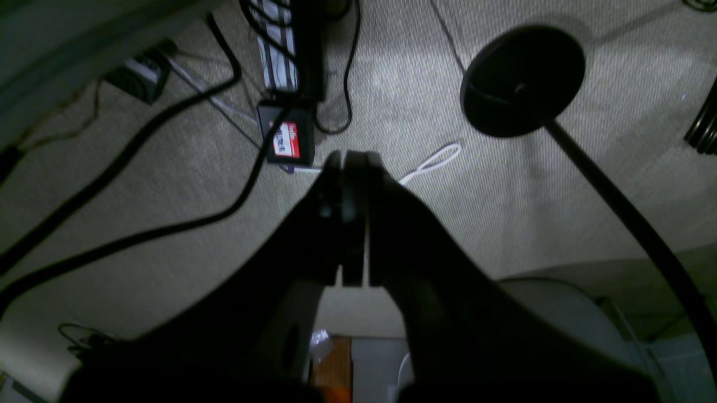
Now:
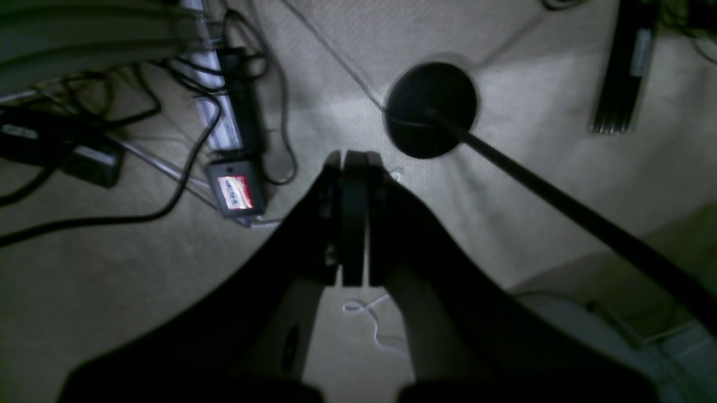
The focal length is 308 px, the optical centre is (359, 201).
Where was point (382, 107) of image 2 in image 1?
[465, 70]
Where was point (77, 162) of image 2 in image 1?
[121, 72]
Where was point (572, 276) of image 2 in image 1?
[595, 272]
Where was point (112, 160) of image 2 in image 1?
[156, 77]
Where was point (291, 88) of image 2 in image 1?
[365, 26]
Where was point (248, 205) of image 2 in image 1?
[295, 153]
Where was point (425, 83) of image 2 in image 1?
[526, 51]
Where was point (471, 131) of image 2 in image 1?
[560, 115]
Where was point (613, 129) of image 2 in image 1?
[710, 143]
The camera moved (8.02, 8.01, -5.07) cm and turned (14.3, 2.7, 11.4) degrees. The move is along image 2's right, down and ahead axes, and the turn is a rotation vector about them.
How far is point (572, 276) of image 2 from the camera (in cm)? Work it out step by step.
In image 1: (595, 272)
Lens distortion: small
Corrected for the turn = (595, 272) rotated by (-14.3, -2.7, -11.4) degrees = (606, 304)
Shift in x = 606 − 572 = 34 px
Pixels from centre = 606 − 359 = 247 px
Depth = (focal length × move right − pixels from centre × move ahead) / shift = (308 × 8.02 − 247 × (-5.07)) / 34 = (2470.16 − (-1252.29)) / 34 = 3722.45 / 34 = 109.5 cm
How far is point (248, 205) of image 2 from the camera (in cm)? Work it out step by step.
In image 1: (295, 153)
Lens distortion: small
Corrected for the turn = (295, 153) rotated by (-14.3, -2.7, -11.4) degrees = (279, 245)
Shift in y = 245 − 205 = 40 px
Pixels from centre = 245 − 201 = 44 px
Depth = (focal length × move down − pixels from centre × move ahead) / shift = (308 × 8.01 − 44 × (-5.07)) / 40 = (2467.08 − (-223.08)) / 40 = 2690.16 / 40 = 67.3 cm
